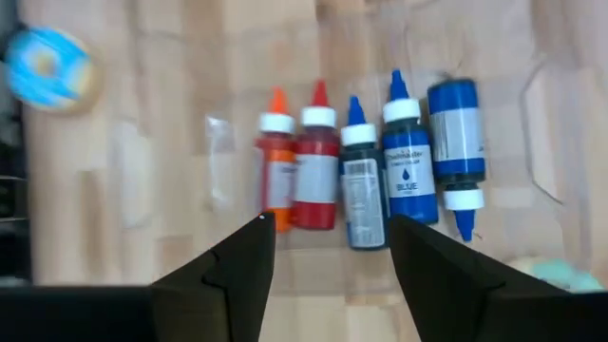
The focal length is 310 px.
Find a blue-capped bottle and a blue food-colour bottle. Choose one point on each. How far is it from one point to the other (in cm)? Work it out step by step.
Blue-capped bottle: at (459, 161), depth ≈ 22.1 cm
Blue food-colour bottle: at (406, 143), depth ≈ 22.9 cm
Difference in the image plane ≈ 3.9 cm
Depth difference = 22.9 − 22.1 = 0.8 cm
Total distance = √(difference in the image plane² + depth difference²) = √(3.9² + 0.8²) = 4.0 cm
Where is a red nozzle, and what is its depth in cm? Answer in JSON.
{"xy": [319, 98], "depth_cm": 25.2}
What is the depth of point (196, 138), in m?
0.300
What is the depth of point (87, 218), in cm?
31.9
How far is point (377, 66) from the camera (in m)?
0.272
